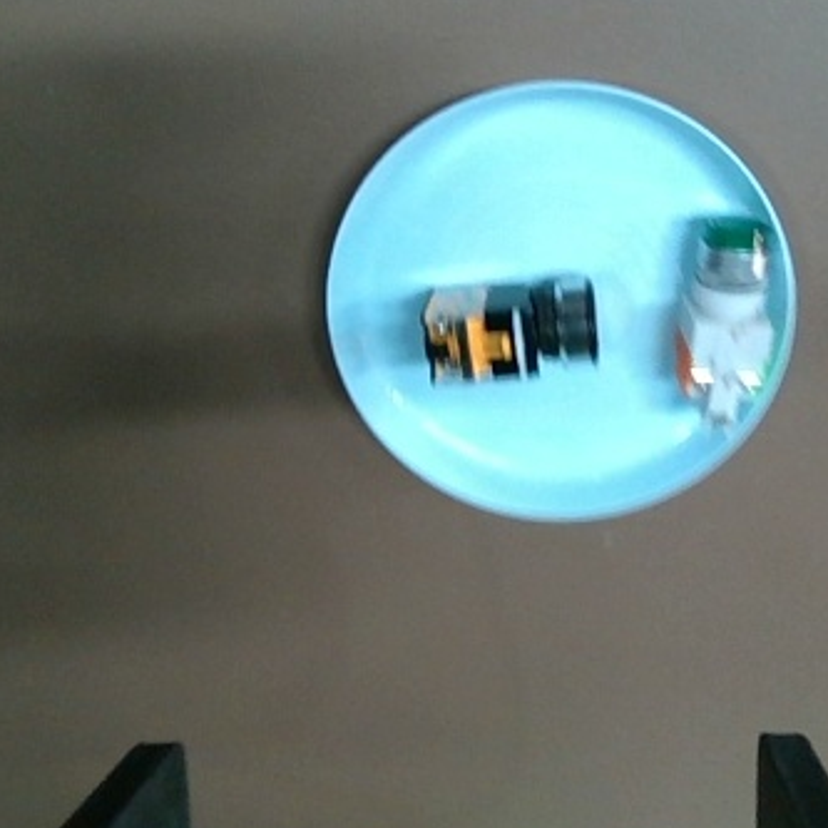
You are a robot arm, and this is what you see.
Question: You're looking through the wrist camera. How would you move to aim straight at the light blue plate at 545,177? Roughly is fine. Reply in plain English.
Answer: Needs 1 centimetre right and 13 centimetres up to point at the light blue plate.

Question: aim check on the component at 491,331, tolerance 3.2 centimetres
Answer: Nope

Question: How much farther forward along the gripper's axis is the light blue plate than the fingertips? Roughly is fine. Tell me briefly.
Answer: Around 22 centimetres forward.

